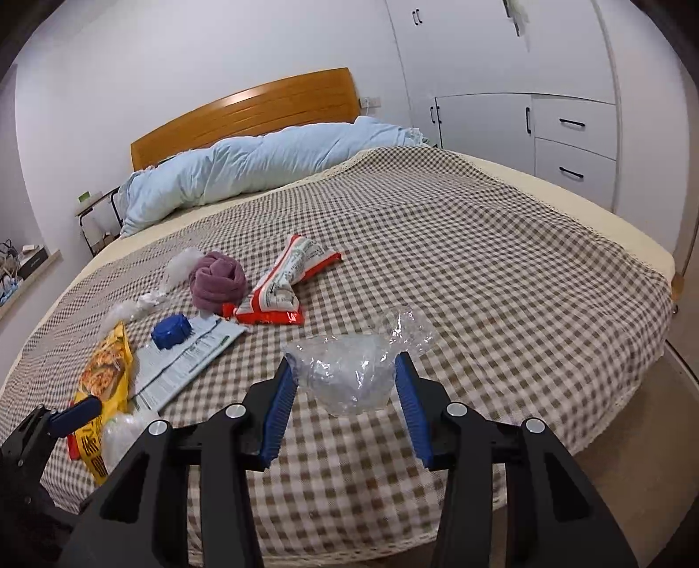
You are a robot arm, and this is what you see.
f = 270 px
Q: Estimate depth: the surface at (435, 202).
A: The camera is 438 millimetres from the surface at (435, 202).
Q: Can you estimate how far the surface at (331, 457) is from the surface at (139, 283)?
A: Best guess: 542 millimetres.
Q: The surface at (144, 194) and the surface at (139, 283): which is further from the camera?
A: Farther: the surface at (144, 194)
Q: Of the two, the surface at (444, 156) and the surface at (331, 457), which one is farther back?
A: The surface at (444, 156) is deeper.
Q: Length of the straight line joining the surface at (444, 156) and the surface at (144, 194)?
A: I'd say 1287 millimetres.
